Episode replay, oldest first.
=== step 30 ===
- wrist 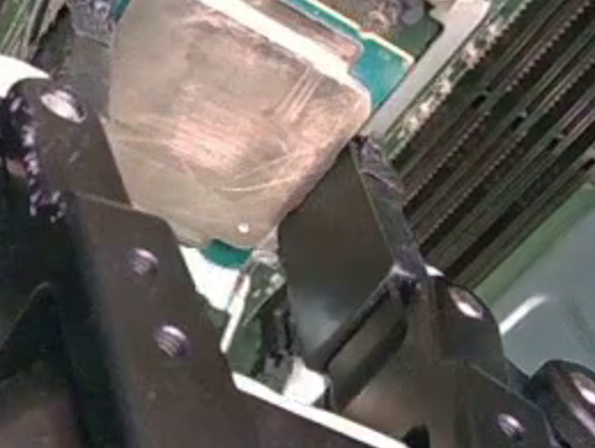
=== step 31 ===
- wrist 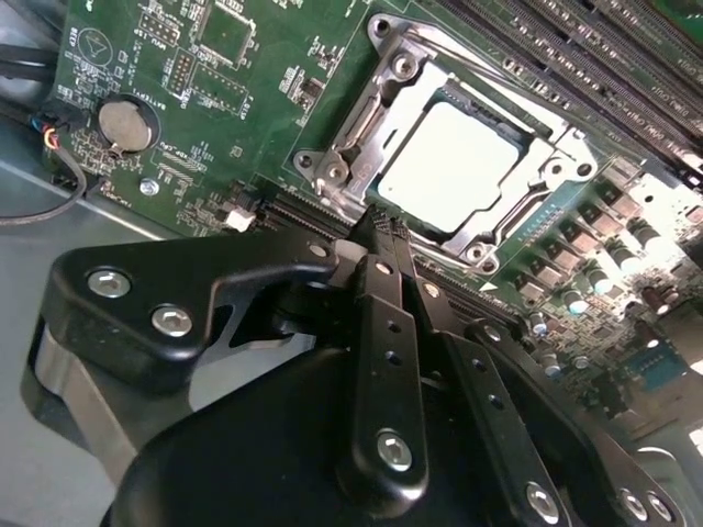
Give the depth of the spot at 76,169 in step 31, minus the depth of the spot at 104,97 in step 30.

4.5 centimetres

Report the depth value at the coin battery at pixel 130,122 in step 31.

roughly 16.4 centimetres

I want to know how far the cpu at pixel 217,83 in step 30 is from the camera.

roughly 14.0 centimetres

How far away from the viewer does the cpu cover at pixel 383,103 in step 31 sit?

roughly 15.6 centimetres

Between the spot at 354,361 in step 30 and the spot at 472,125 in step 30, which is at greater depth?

the spot at 472,125 in step 30

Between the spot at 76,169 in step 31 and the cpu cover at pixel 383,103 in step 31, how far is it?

roughly 12.0 centimetres

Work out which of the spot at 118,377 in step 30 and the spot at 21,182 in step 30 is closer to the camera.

the spot at 118,377 in step 30

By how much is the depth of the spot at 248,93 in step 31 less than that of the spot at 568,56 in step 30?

2.5 centimetres

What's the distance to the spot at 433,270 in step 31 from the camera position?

roughly 20.1 centimetres

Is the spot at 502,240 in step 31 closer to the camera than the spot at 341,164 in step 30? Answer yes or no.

no

